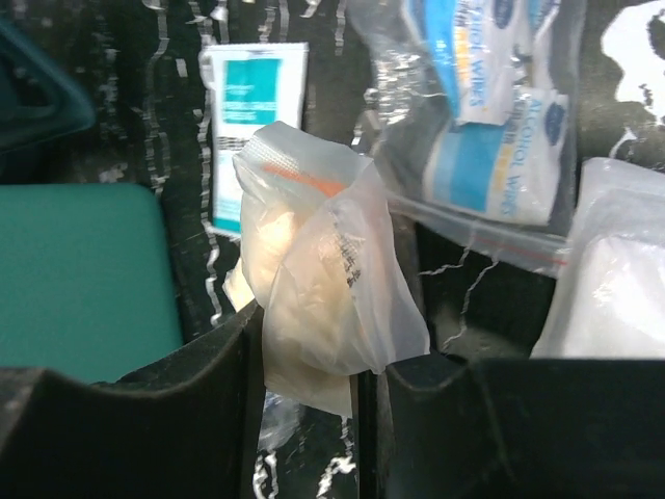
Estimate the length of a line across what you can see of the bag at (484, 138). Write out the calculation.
Real size: about 7.5 cm
Edges: (380, 138), (574, 138)
Size in the image = 574 - 380 = 194 px
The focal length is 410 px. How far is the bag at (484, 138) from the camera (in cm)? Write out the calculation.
Distance from the camera = focal length * real size / size in the image = 410 * 7.5 / 194 = 15.9 cm
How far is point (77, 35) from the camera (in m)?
0.276
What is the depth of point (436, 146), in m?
0.162
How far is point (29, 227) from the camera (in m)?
0.196
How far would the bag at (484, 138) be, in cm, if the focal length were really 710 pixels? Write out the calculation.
Distance from the camera = focal length * real size / size in the image = 710 * 7.5 / 194 = 27.4 cm
